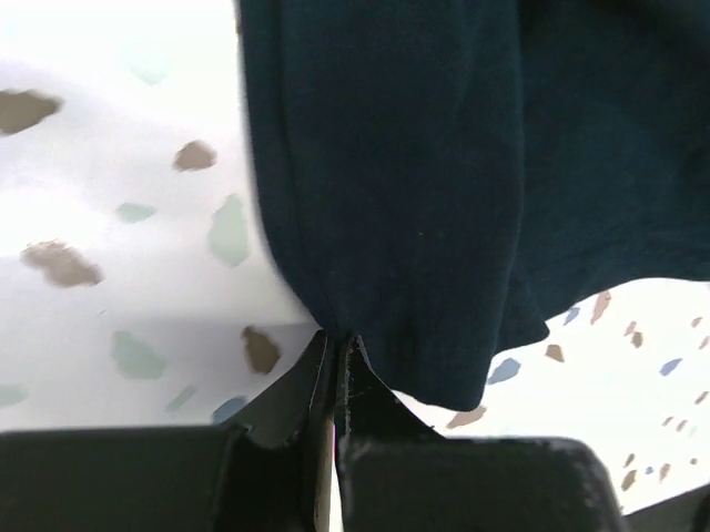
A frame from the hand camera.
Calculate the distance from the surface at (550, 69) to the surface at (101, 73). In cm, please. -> They're about 14.0 centimeters apart.
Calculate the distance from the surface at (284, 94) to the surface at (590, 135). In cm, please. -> They're about 12.1 centimeters apart.
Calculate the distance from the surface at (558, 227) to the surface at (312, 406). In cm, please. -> They're about 13.4 centimeters apart.
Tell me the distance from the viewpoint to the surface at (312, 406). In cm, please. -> 8.4 centimeters from the camera.
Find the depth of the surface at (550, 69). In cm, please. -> Roughly 15.2 centimeters from the viewpoint.
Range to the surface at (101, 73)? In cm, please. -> That's 10.1 centimeters.
